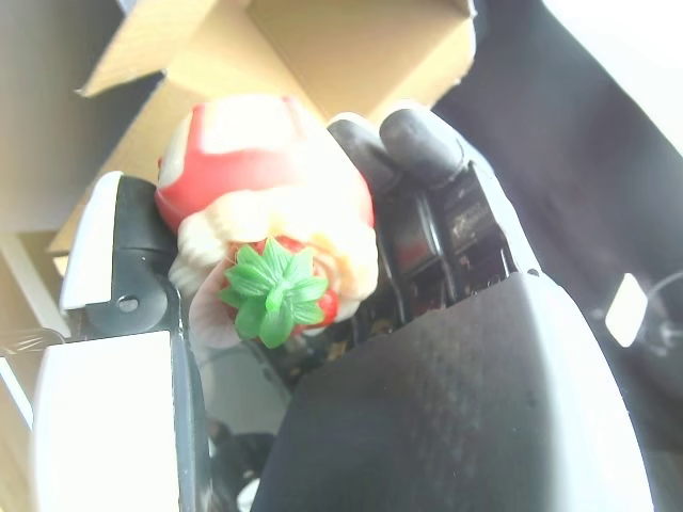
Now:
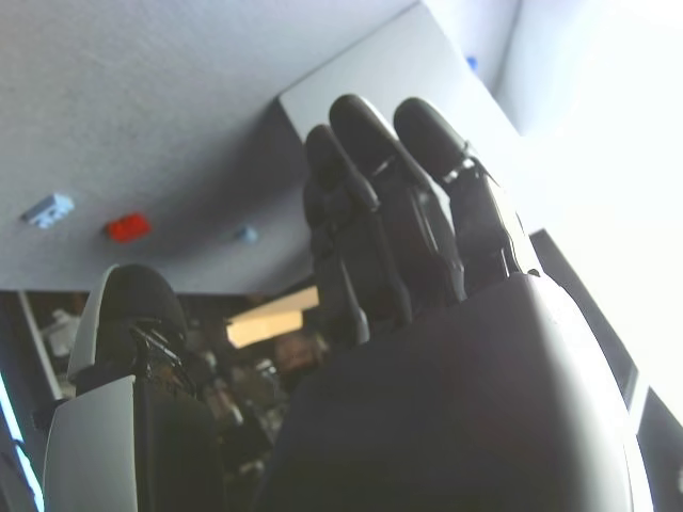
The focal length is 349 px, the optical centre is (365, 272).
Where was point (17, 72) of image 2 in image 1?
out of view
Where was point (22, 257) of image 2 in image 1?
out of view
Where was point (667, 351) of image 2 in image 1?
out of view
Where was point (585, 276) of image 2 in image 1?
[656, 109]
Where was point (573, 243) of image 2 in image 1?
[633, 57]
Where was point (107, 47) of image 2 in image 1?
out of view
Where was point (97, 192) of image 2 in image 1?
out of view
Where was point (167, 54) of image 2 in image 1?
out of view
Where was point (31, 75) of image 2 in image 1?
out of view
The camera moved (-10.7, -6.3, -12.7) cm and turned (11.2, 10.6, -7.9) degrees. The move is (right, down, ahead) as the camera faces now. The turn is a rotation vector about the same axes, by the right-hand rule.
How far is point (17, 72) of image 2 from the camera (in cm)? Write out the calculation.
Same point in image 1: out of view, so can't triangulate
Depth by eye: about 18.4 cm
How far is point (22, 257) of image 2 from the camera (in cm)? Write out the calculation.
Same point in image 1: out of view, so can't triangulate
Depth by eye: about 31.9 cm
